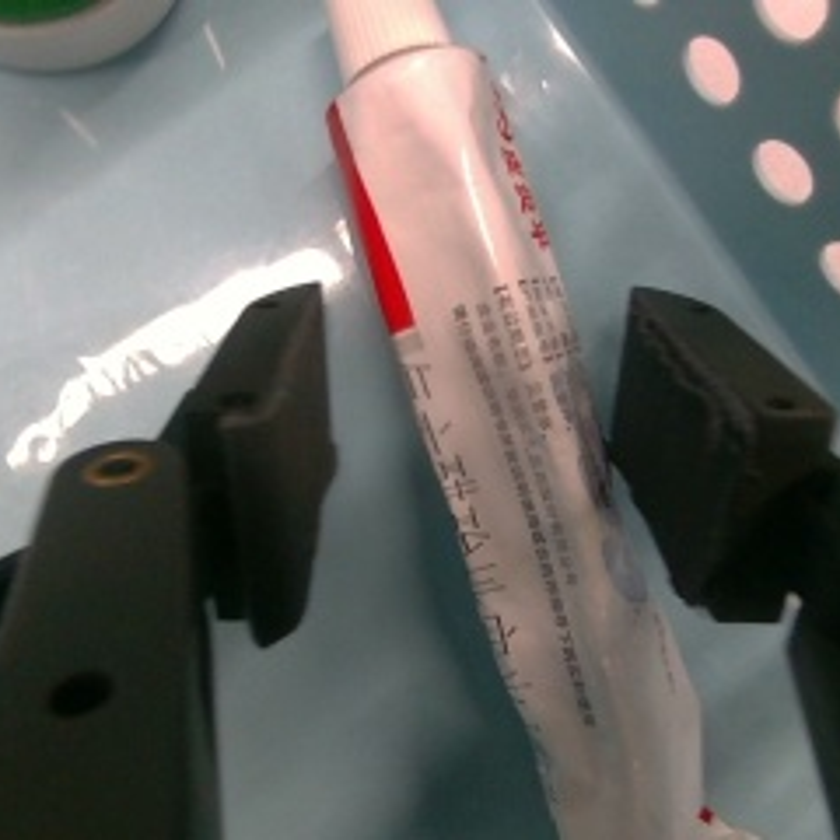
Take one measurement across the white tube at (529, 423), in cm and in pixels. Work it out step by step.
Actual span ≈ 2.0 cm
Opposite edges: (431, 457), (590, 403)
Apparent span = √((590 - 431)² + (457 - 403)²) = 168 px
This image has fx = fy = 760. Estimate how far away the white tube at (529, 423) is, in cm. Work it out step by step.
Depth = focal length · actual span / apparent span = 760 · 2.0 / 168 = 9.0 cm
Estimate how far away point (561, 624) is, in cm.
9.0
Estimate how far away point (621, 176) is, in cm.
11.0
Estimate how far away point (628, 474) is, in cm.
9.4
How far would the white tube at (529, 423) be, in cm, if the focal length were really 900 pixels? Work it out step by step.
Depth = focal length · actual span / apparent span = 900 · 2.0 / 168 = 10.7 cm
